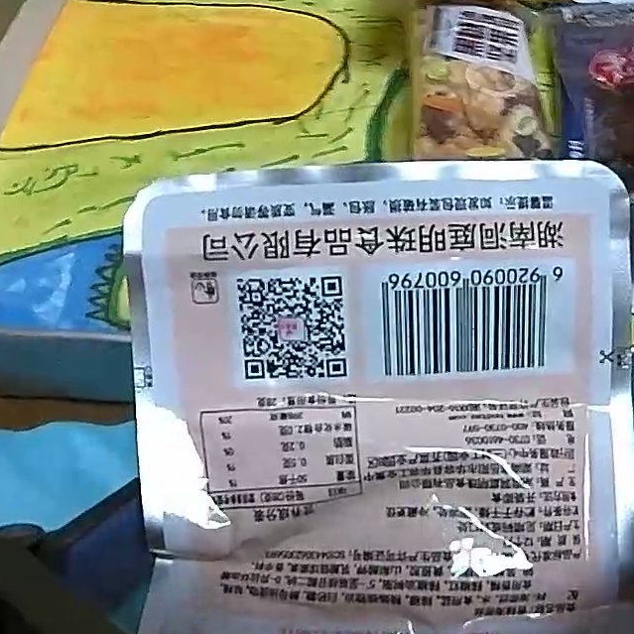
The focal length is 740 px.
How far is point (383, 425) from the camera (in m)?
0.131
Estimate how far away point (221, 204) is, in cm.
13.1
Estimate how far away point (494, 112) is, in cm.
18.9
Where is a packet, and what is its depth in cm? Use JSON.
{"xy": [385, 365], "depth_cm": 13.2}
